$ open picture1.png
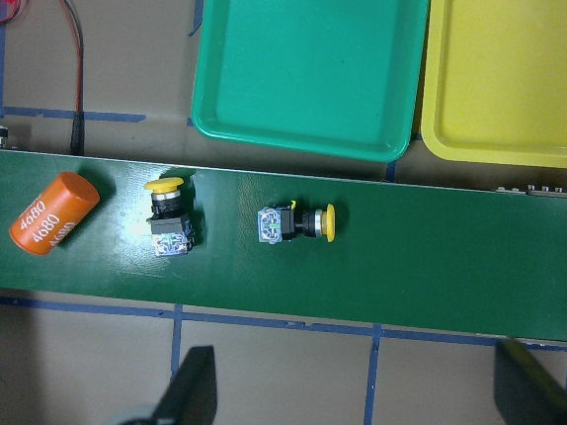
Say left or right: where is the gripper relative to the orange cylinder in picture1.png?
right
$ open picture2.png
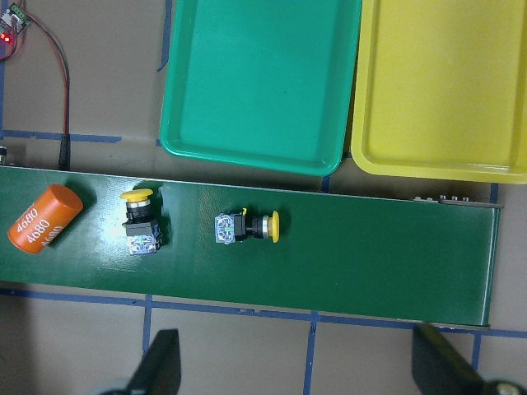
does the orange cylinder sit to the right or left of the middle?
left
